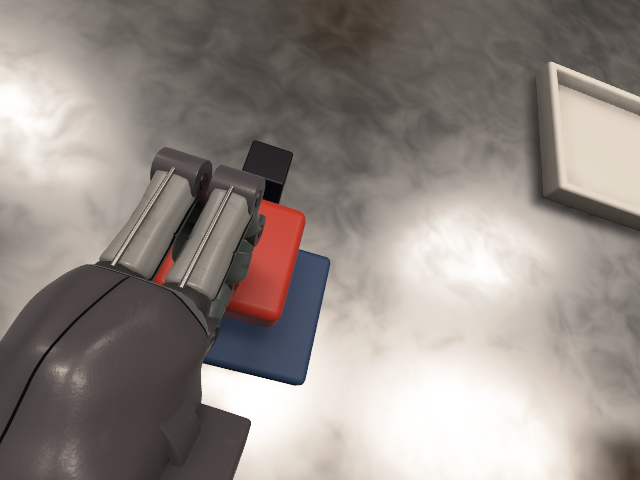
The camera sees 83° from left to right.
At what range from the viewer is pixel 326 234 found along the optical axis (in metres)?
0.425

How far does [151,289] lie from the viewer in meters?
0.102

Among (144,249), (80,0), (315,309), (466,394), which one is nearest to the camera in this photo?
(144,249)

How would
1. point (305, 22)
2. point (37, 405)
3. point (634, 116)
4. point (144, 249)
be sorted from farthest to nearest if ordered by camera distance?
1. point (634, 116)
2. point (305, 22)
3. point (144, 249)
4. point (37, 405)

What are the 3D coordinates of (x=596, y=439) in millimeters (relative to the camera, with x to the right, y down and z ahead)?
(310, 224, 407)

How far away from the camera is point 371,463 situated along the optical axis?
344 millimetres

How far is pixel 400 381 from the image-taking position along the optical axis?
14.97 inches

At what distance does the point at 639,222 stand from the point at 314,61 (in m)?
0.529

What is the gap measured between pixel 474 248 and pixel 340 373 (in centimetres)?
23.9

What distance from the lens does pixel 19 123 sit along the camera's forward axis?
38.9cm

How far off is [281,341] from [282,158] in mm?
170

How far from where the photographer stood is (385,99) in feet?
1.743

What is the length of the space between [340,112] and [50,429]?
48.4 centimetres

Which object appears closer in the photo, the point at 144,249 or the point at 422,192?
the point at 144,249

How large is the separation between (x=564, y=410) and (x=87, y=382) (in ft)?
1.620

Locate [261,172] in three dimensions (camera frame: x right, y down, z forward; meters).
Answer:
(-0.053, -0.061, 0.326)

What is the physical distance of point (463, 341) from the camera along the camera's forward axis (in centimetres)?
41.4

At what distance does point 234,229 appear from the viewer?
133mm

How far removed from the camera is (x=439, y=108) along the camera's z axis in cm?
55.1

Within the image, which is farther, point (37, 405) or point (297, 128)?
point (297, 128)

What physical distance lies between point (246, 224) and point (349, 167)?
1.141 feet

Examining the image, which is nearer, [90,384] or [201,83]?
[90,384]

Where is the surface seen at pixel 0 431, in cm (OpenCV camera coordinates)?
(-6.5, 3.9, 7.4)
